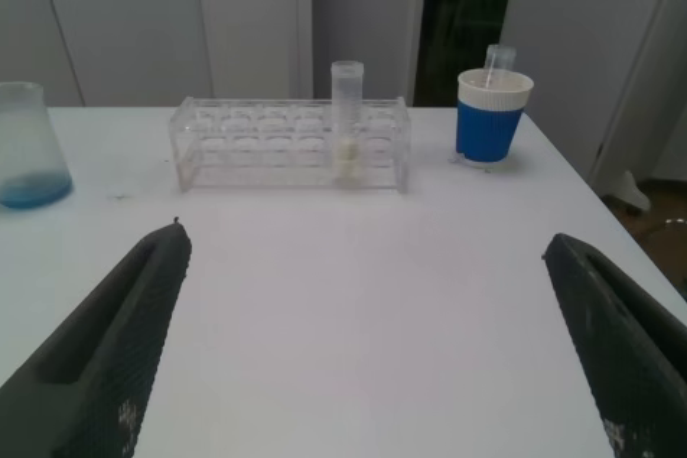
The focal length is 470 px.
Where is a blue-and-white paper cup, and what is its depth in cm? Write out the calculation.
Pixel: (491, 107)
Endpoints: (458, 115), (520, 117)
Apparent span = sqrt((520 - 458)**2 + (117 - 115)**2) = 62 px
True span ~ 6.4 cm
Distance from the camera = focal length * true span / apparent span = 470 * 6.4 / 62 = 48.5 cm
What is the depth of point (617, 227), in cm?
43.2
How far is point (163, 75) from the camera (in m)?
1.350
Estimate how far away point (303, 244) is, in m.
0.416
